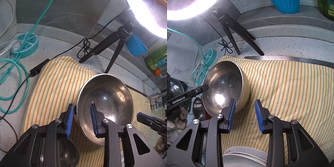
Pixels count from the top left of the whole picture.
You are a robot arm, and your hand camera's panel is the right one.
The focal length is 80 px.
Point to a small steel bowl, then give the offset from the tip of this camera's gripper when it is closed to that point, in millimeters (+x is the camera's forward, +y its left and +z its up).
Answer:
(198, 109), offset (116, 187, -69)

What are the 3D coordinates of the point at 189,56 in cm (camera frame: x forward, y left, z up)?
(40.0, 41.3, 18.8)

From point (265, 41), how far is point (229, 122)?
0.982 feet

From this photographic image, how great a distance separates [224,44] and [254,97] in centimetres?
21.2

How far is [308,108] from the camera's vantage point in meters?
0.136

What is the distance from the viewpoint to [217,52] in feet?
1.346

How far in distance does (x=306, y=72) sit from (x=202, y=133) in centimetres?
22.8

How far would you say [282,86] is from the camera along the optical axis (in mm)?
181

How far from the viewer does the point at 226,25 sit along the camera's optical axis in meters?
0.166

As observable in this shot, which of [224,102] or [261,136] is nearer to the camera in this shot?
[261,136]

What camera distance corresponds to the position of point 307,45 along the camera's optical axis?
0.196 meters

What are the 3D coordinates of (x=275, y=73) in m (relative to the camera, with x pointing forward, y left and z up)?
(0.197, -0.065, 0.025)

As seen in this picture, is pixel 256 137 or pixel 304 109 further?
pixel 256 137

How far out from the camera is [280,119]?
159mm

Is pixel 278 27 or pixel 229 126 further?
pixel 278 27

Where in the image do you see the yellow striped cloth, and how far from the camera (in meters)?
[295,92], 0.161 meters

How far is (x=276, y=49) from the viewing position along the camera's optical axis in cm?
24.6

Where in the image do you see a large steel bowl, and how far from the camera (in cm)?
[224,88], 21.0 cm

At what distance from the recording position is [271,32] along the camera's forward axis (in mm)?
244

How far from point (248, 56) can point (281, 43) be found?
0.445 ft
